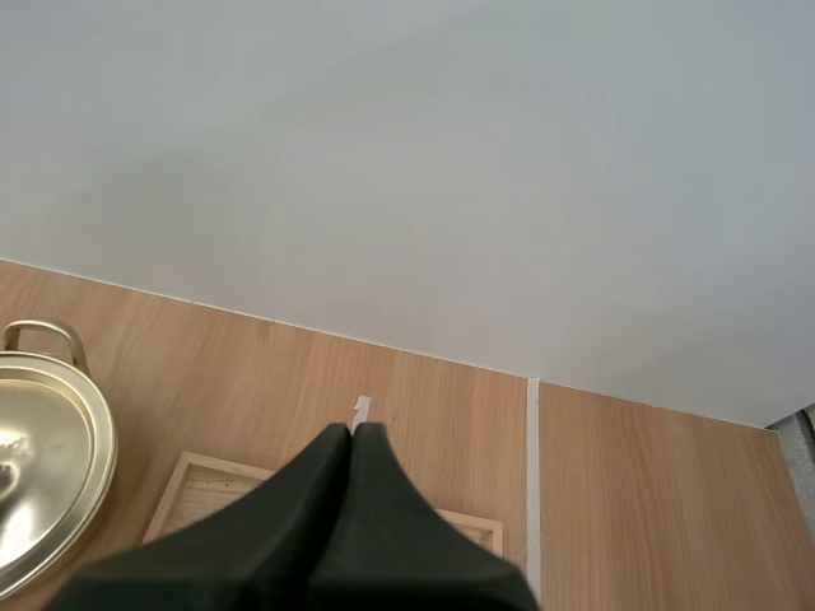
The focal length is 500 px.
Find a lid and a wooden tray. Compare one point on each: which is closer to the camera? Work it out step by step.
Lid: at (57, 435), depth ≈ 33.3 cm
Wooden tray: at (205, 484), depth ≈ 38.8 cm
Compare the depths: 33.3 < 38.8
Closer: lid
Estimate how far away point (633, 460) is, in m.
0.47
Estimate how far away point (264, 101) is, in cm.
29.4
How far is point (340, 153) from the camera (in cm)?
31.6
